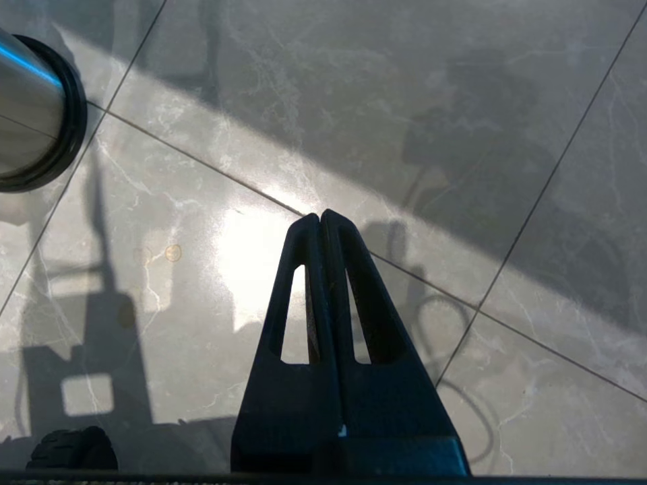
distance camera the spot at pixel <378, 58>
~23.6 in
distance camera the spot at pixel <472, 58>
~23.7 in
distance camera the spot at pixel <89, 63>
~23.1 in
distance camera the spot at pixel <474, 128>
~23.7 in
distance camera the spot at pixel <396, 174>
~23.5 in
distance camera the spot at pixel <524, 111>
~23.7 in
